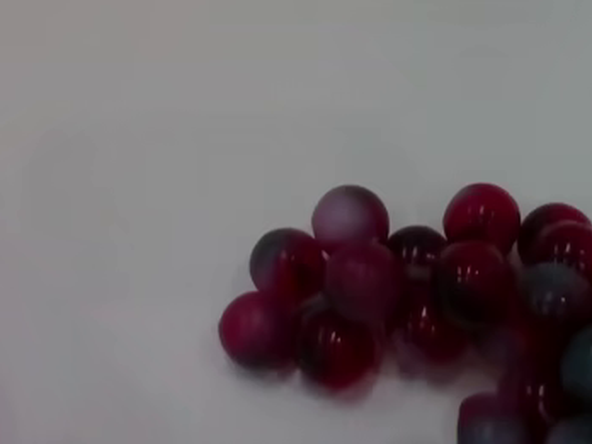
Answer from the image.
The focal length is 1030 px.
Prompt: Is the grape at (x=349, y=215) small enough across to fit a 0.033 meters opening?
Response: Yep

